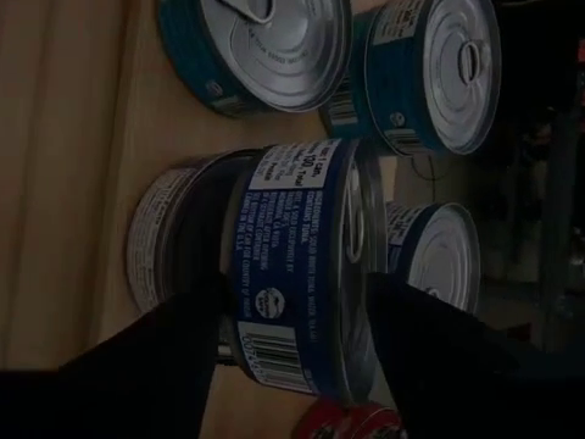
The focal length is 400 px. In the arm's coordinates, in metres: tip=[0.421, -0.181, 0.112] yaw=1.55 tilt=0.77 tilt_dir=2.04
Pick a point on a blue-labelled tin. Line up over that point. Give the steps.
Blue-labelled tin: pixel (290, 244)
Spot straight below the gripper: (293, 288)
Offset right in the image ≈ -0.005 m
Offset up in the image ≈ 0.013 m
Image right, in the arm's axes = (cos(yaw), sin(yaw)) = (cos(1.55), sin(1.55)) = (0.021, 1.000)
Image up, in the arm's axes = (-sin(yaw), cos(yaw)) = (-1.000, 0.021)
Move = offset right × image right + offset up × image up = -0.005 × (0.021, 1.000) + 0.013 × (-1.000, 0.021) = (-0.013, -0.005) m
Target = tip + move = (0.421, -0.181) + (-0.013, -0.005) = (0.408, -0.186) m
Distance to move = √((-0.013)² + (-0.005)²) = 0.014 m
Lined up to begin with (within 0.02 m)? 0.014 < 0.02, so yes
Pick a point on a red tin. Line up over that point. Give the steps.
Red tin: pixel (351, 420)
Spot straight below the gripper: (293, 288)
Offset right in the image ≈ 0.103 m
Offset up in the image ≈ -0.094 m
Image right, in the arm's axes = (cos(yaw), sin(yaw)) = (cos(1.55), sin(1.55)) = (0.021, 1.000)
Image up, in the arm's axes = (-sin(yaw), cos(yaw)) = (-1.000, 0.021)
Move = offset right × image right + offset up × image up = 0.103 × (0.021, 1.000) + (-0.094) × (-1.000, 0.021) = (0.096, 0.101) m
Target = tip + move = (0.421, -0.181) + (0.096, 0.101) = (0.517, -0.080) m
Distance to move = √(0.096² + 0.101²) = 0.139 m
Lined up to begin with (within 0.02 m)? 0.139 ≥ 0.02, so no
